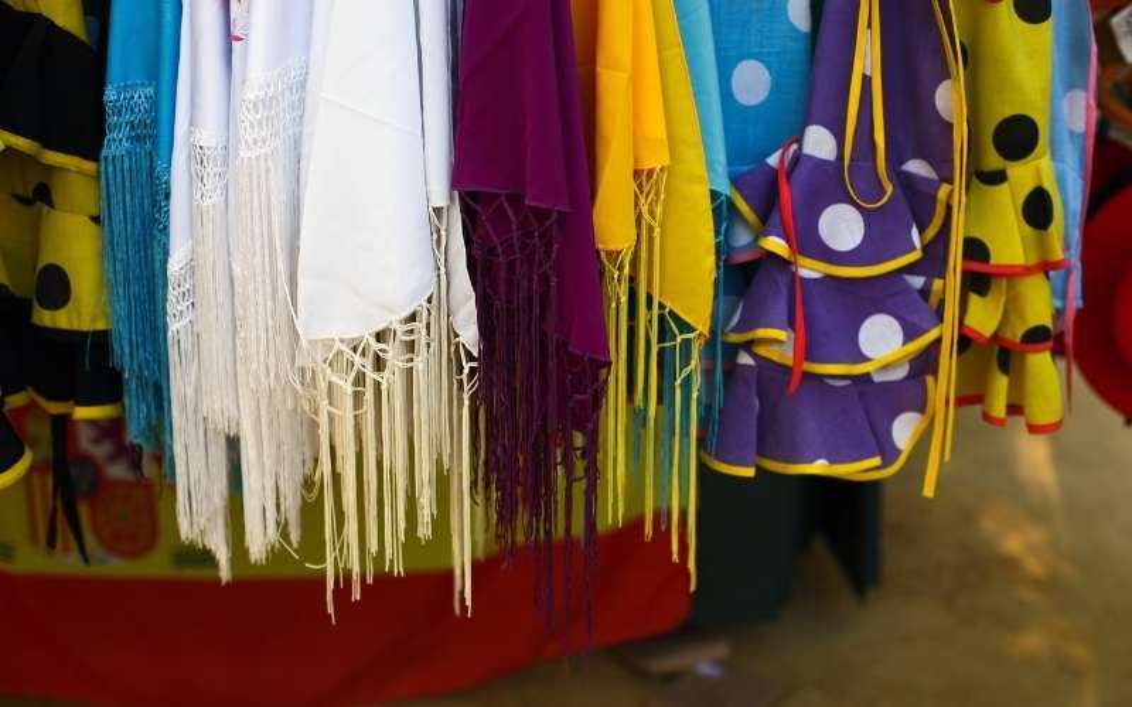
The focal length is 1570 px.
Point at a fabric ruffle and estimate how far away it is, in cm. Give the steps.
Position in the image: (818, 424)
Endpoints: (722, 427), (928, 422)
Size in pixels = sqrt((928 - 722)**2 + (427 - 422)**2) = 206 px
Actual size ~ 17.5 cm
Distance from the camera = focal length * actual size / size in pixels = 1570 * 17.5 / 206 = 133.4 cm
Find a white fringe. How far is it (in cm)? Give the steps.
Position in the image: (269, 308)
Endpoints: (265, 559), (269, 75)
Size in pixels = sqrt((269 - 265)**2 + (559 - 75)**2) = 484 px
Actual size ~ 36.1 cm
Distance from the camera = focal length * actual size / size in pixels = 1570 * 36.1 / 484 = 117.1 cm
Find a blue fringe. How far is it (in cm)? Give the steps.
Position in the image: (135, 256)
Endpoints: (126, 84), (146, 448)
Size in pixels = sqrt((146 - 126)**2 + (448 - 84)**2) = 365 px
Actual size ~ 28.3 cm
Distance from the camera = focal length * actual size / size in pixels = 1570 * 28.3 / 365 = 121.7 cm
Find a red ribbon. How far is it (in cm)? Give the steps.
Position in the image: (798, 267)
Endpoints: (787, 140), (795, 392)
Size in pixels = sqrt((795 - 787)**2 + (392 - 140)**2) = 252 px
Actual size ~ 20.6 cm
Distance from the camera = focal length * actual size / size in pixels = 1570 * 20.6 / 252 = 128.3 cm
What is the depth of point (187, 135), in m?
1.17
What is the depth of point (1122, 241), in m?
1.53
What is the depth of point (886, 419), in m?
1.34
